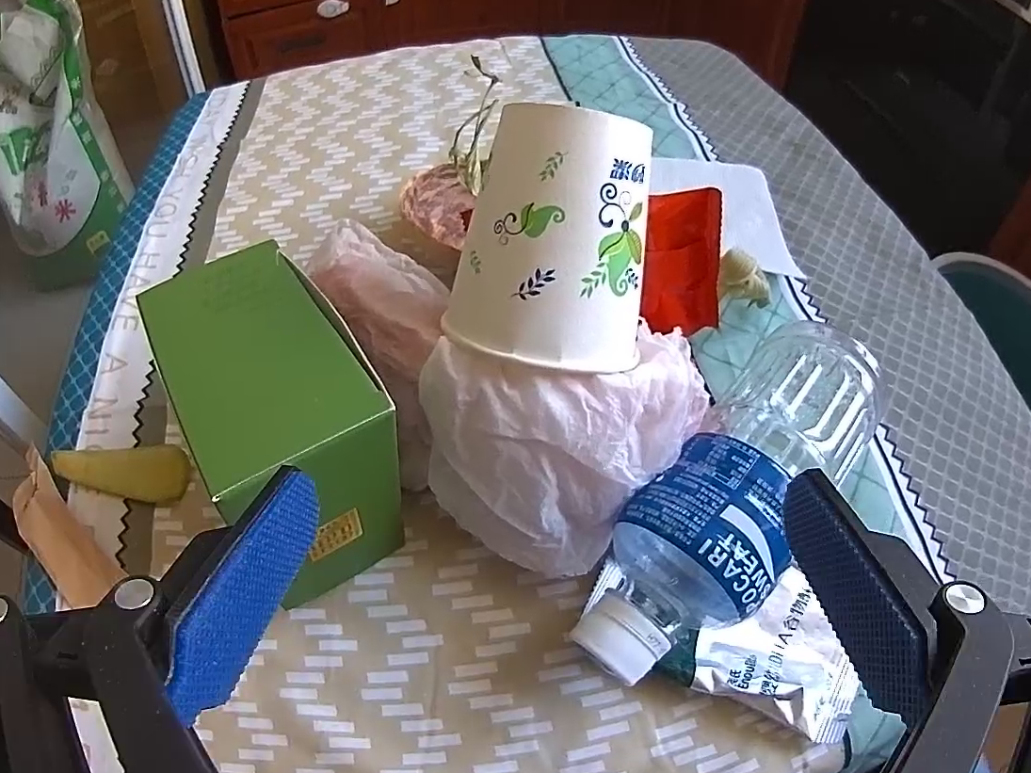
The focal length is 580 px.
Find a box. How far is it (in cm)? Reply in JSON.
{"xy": [280, 401], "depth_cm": 15.6}
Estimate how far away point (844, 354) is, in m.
0.214
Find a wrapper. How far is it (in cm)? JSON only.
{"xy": [780, 674], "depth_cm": 17.9}
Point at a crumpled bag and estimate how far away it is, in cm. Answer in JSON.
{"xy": [553, 447], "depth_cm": 18.1}
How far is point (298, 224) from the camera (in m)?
0.353
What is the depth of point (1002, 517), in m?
0.228
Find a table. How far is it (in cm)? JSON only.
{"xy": [394, 720], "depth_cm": 17.5}
